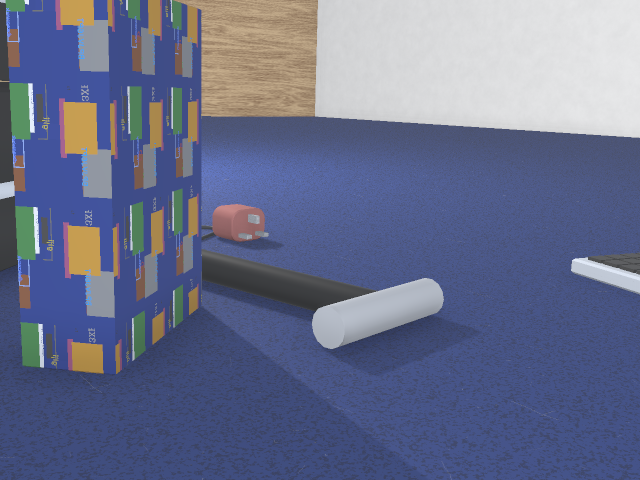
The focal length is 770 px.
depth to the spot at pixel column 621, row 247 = 0.835 metres
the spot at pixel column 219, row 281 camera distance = 0.609 metres
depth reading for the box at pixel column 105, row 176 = 0.403 metres
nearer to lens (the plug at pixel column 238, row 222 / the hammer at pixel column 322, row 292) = the hammer
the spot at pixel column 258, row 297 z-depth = 0.591 metres
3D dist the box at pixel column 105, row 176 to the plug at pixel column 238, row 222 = 0.397 metres
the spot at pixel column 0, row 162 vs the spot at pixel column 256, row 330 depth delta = 0.102 metres
